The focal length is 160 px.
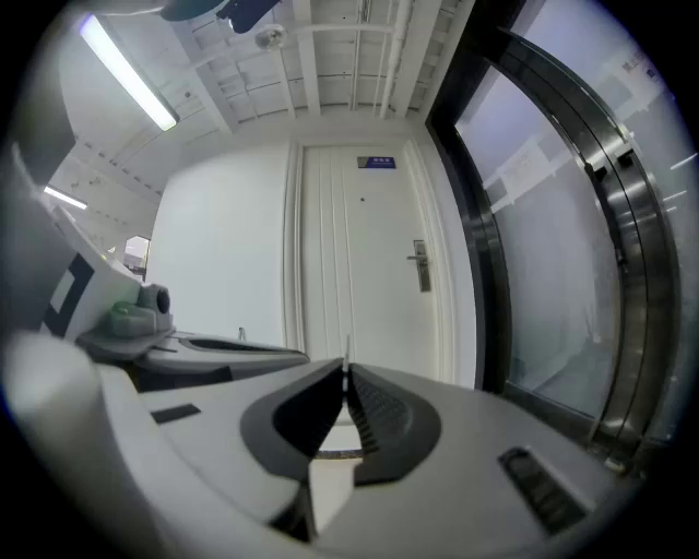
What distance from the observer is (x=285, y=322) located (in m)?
0.854

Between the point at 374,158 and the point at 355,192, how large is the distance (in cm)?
35.8

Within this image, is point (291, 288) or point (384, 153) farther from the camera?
point (384, 153)

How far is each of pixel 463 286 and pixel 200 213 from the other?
75.37 inches

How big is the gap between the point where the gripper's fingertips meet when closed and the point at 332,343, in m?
0.856

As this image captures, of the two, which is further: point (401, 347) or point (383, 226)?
point (383, 226)

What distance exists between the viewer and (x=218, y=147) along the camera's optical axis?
3.370 feet

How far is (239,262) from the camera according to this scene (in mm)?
896

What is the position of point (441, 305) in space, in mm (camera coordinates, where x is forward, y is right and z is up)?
(907, 556, -172)

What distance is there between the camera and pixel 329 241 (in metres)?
0.975

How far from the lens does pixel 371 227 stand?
39.21 inches

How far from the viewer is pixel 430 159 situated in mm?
1067

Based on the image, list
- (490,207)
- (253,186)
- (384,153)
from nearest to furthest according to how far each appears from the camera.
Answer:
(490,207)
(253,186)
(384,153)

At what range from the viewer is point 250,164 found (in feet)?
3.283

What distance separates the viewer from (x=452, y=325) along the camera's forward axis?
0.877 meters

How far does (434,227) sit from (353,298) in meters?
0.683

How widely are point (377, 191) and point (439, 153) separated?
2.356 feet

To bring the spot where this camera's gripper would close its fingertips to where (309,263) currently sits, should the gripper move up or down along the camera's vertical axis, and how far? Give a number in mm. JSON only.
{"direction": "up", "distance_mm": 129}

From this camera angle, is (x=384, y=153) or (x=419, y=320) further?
(x=384, y=153)

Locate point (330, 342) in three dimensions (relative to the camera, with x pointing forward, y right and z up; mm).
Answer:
(893, -106, -373)

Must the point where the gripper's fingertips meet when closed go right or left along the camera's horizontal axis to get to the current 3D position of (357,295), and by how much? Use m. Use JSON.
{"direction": "right", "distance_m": 0.056}

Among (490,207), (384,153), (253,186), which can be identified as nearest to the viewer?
(490,207)

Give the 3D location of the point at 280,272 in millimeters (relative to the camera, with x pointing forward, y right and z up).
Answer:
(896, -391, 23)

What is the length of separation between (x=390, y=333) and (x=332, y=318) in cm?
34.6

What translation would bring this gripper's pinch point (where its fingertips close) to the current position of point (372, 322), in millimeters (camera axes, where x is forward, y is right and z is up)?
(811, 144, -211)

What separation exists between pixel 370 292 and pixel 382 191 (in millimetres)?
682

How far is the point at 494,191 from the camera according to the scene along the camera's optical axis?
2.546 feet
